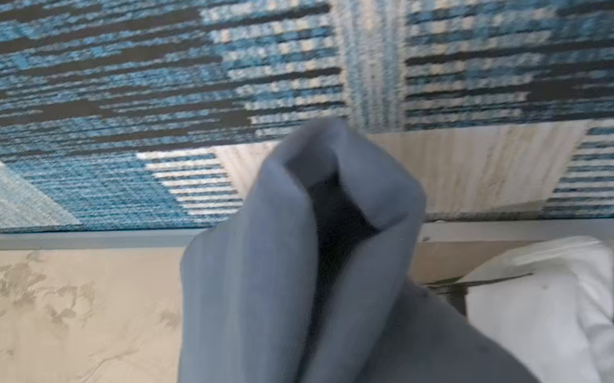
In camera coordinates, the spot at pixel 408,191 has a depth of 10.3 centimeters.
distance from the spot at pixel 408,191 to the spot at pixel 2,14 is roughly 25.0 centimeters
Between the spot at pixel 60,378 and the spot at pixel 2,14, the nearer to the camera turns out to be the spot at pixel 2,14.
Looking at the spot at pixel 480,44 and the spot at pixel 13,257, the camera sits closer to the spot at pixel 480,44.
A string stretched from the spot at pixel 480,44 to the spot at pixel 497,68 would measure 2.1 centimeters.
Seen from the camera, the spot at pixel 497,68 lies at a depth of 24.2 centimeters.
From the lens, the spot at pixel 136,281 is about 39.8 centimeters away.
